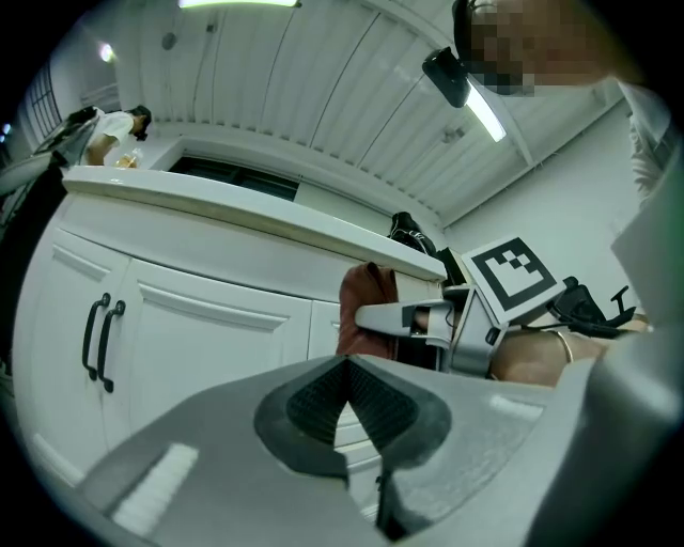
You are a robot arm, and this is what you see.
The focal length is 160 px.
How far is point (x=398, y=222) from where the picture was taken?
115.9 centimeters.

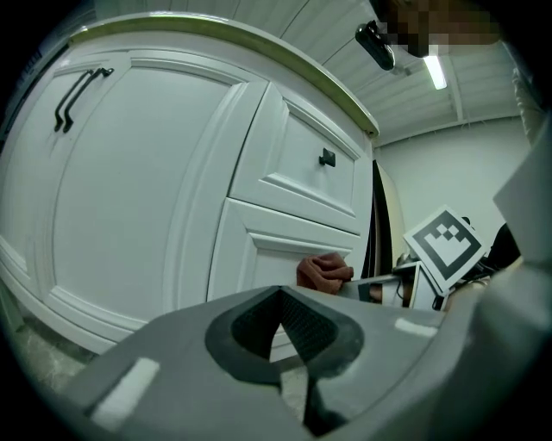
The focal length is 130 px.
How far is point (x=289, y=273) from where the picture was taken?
18.6 centimeters.

